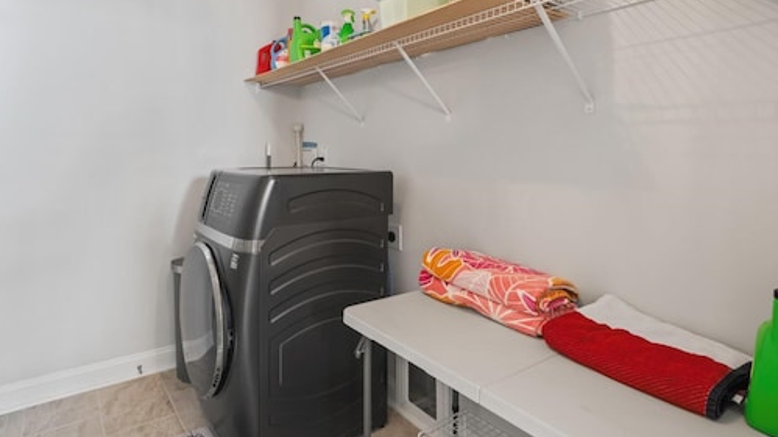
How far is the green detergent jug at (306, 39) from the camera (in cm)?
240.0
